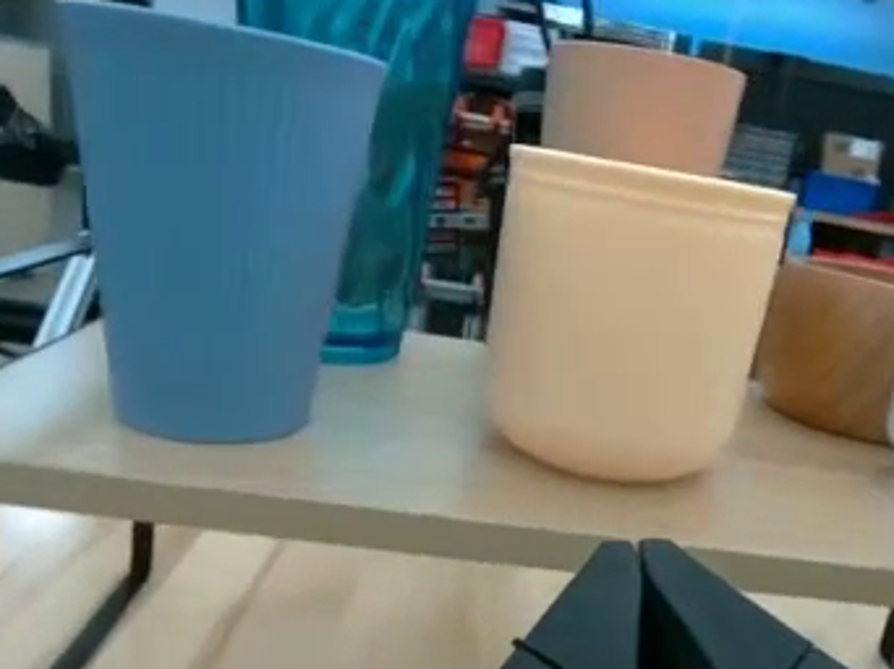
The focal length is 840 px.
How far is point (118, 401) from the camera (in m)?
0.234
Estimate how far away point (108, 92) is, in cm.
19.5
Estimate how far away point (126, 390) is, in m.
0.230
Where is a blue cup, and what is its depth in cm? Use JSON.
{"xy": [223, 111], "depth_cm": 19.6}
